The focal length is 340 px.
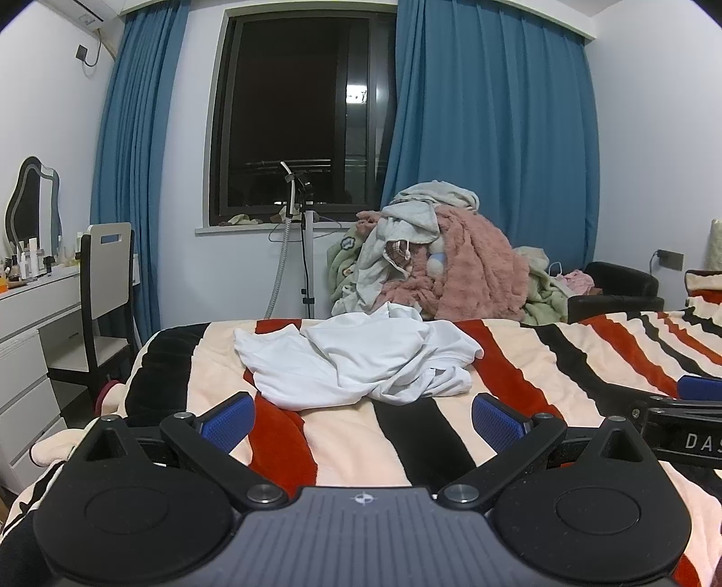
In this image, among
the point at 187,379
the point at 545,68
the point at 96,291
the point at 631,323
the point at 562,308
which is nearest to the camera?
the point at 187,379

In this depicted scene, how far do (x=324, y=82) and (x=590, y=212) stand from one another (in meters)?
1.880

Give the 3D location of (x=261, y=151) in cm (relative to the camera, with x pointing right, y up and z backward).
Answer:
(-59.5, 94.2, -172.1)

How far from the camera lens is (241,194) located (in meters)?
1.774

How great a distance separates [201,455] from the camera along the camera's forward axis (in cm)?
7.2

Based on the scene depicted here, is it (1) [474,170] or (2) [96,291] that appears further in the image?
(1) [474,170]

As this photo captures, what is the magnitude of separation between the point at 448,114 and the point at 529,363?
1.544 meters

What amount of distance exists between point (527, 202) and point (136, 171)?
225.5cm

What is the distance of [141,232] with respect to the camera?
153.3 centimetres

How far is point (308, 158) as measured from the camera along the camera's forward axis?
177.5 centimetres

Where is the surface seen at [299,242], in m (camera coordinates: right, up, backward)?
(-0.308, 0.343, -1.574)

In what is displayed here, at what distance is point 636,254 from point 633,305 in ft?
1.818

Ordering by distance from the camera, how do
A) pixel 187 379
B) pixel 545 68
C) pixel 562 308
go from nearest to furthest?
pixel 187 379 → pixel 562 308 → pixel 545 68

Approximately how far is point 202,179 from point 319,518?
77.65 inches

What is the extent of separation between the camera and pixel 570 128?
1.616 meters

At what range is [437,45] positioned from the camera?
4.703ft

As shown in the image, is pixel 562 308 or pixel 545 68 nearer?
pixel 562 308

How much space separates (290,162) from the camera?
5.804 feet

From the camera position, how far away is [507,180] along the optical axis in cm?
170.9

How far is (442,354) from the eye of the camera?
0.522 meters

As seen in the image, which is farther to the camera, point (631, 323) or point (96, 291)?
point (96, 291)

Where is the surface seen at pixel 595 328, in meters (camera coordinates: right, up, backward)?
(0.595, -0.038, -0.713)

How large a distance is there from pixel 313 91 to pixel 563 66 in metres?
1.675
